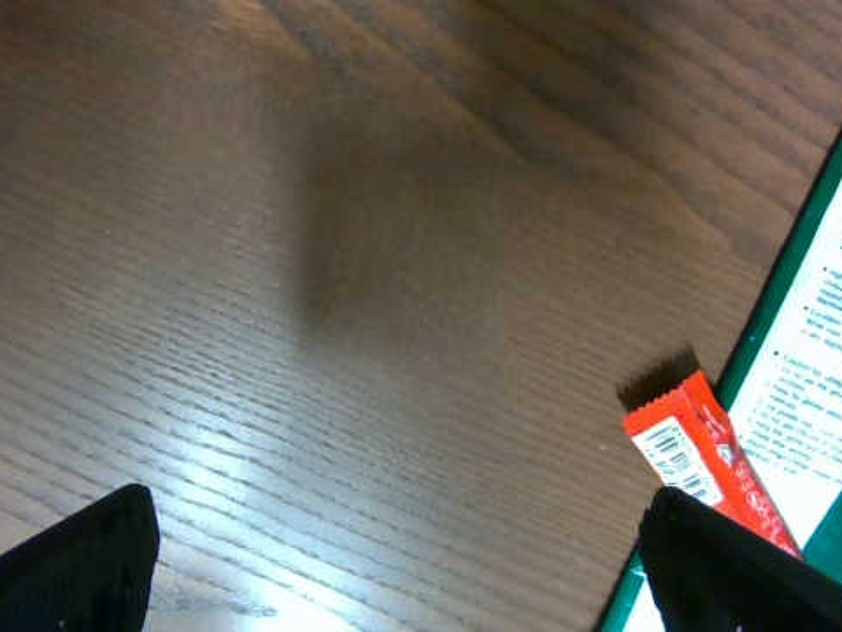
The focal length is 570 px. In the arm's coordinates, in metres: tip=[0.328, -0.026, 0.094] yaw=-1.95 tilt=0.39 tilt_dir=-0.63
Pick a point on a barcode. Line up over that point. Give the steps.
Barcode: pixel (665, 446)
Going straight down, the gripper lands at: (361, 389)
Gap right in the picture: about 0.101 m
Gap up in the picture: about -0.017 m
Picture right, in the arm's axes = (cos(yaw), sin(yaw)) = (cos(-1.95), sin(-1.95)) = (-0.370, -0.929)
Picture up, in the arm's axes = (-sin(yaw), cos(yaw)) = (0.929, -0.370)
Move = gap right * picture right + gap up * picture up = 0.101 * (-0.370, -0.929) + (-0.017) * (0.929, -0.370) = (-0.053, -0.088) m
Target = tip + move = (0.328, -0.026) + (-0.053, -0.088) = (0.275, -0.114) m
Length of the move = sqrt((-0.053)^2 + (-0.088)^2) = 0.103 m
Lined up before moving (within 0.02 m)? 0.103 >= 0.02, so no
